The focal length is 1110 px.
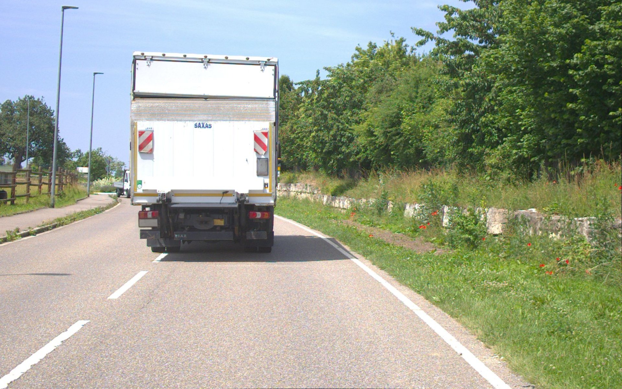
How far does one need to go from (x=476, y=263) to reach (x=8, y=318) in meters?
10.2

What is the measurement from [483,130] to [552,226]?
14.0 meters

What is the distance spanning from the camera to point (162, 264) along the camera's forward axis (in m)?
18.9

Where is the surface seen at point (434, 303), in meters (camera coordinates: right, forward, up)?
(1.50, 13.34, -1.35)

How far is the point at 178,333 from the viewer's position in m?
10.8

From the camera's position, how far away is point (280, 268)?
719 inches

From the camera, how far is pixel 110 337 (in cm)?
1026

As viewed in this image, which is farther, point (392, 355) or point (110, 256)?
point (110, 256)

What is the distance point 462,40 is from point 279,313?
2338 centimetres

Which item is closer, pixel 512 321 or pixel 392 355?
pixel 392 355

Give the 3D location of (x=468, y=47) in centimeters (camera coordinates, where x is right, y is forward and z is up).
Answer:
(484, 3367, 431)

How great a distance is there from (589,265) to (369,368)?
832cm

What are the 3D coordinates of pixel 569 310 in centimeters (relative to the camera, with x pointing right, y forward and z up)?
(292, 1243, -133)

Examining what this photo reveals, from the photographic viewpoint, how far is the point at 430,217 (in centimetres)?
3004

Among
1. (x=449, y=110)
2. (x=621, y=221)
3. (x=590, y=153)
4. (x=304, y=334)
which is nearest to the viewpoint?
(x=304, y=334)

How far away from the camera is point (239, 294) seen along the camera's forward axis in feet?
46.6

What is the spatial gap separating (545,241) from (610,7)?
16.0ft

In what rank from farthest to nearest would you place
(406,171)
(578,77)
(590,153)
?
1. (406,171)
2. (590,153)
3. (578,77)

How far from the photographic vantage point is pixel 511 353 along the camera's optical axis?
31.3ft

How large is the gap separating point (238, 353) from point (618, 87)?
13.9 m

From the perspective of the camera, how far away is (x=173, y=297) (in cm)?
1368

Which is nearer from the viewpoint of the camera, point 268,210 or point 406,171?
point 268,210

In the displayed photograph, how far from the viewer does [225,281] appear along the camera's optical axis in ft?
51.8
